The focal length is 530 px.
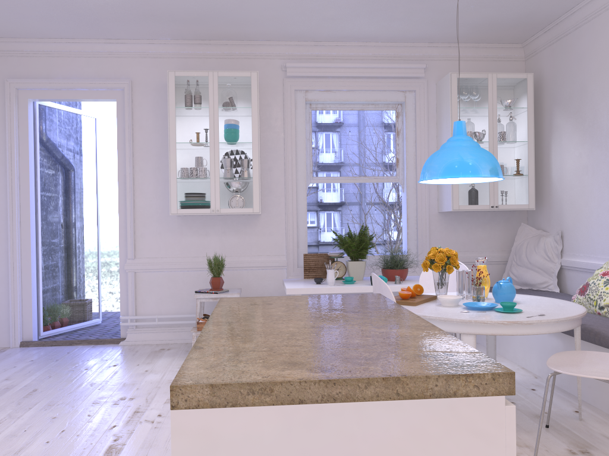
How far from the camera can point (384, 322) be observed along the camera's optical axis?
154 centimetres

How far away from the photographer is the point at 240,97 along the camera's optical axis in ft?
15.8

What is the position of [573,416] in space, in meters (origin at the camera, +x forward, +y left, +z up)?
(3.04, -1.55, -1.09)

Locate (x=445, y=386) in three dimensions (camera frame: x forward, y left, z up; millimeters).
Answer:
(1003, -268, -301)

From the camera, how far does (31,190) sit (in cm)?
514

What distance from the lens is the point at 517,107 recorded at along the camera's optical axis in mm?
5023

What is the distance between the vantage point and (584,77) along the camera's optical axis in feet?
14.6

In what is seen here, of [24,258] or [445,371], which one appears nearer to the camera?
[445,371]

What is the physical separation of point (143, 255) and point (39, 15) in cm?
228

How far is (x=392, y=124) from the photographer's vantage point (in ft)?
18.0

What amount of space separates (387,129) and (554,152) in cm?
161

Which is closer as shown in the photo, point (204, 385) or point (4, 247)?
point (204, 385)

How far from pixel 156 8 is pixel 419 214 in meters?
3.08

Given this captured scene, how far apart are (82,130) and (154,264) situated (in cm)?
192

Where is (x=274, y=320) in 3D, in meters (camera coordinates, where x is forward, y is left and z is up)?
(1.60, 0.09, -0.28)

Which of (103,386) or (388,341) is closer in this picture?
(388,341)

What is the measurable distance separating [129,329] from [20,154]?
1.99m

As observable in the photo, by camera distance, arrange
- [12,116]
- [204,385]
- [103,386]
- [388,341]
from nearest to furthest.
[204,385] → [388,341] → [103,386] → [12,116]

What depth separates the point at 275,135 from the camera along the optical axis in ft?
17.2

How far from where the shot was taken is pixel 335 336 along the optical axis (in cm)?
135

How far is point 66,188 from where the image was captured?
5661 mm

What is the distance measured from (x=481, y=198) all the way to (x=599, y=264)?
1.18m

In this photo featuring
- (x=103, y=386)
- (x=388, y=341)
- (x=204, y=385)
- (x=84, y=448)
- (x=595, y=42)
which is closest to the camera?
(x=204, y=385)
